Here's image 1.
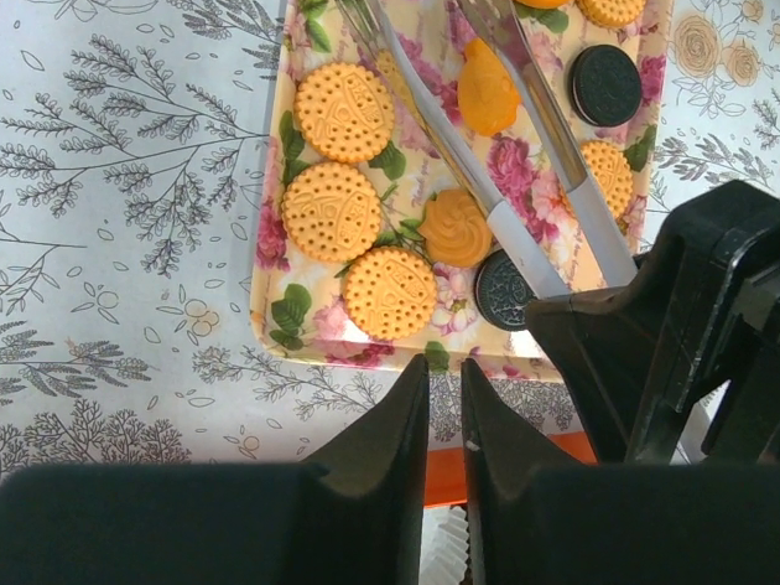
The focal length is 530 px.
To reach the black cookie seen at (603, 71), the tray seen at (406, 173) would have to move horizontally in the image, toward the right.
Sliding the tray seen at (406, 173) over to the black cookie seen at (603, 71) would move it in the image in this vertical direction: up.
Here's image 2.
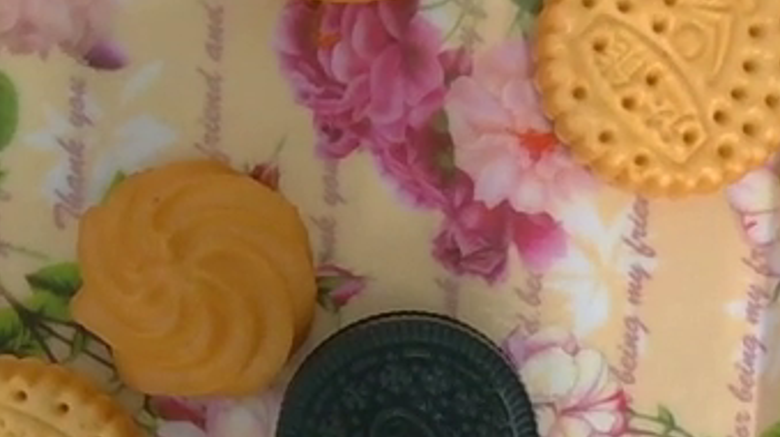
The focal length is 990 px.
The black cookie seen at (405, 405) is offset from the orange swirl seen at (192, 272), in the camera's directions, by 0.035 m right, 0.022 m down and 0.007 m forward.
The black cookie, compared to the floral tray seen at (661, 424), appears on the left side in the image.
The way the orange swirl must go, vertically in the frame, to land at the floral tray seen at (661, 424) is down.
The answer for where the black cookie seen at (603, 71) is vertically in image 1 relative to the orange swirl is up.
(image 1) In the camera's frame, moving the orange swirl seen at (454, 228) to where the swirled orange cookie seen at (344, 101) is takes 0.052 m left, 0.058 m up and 0.021 m back.
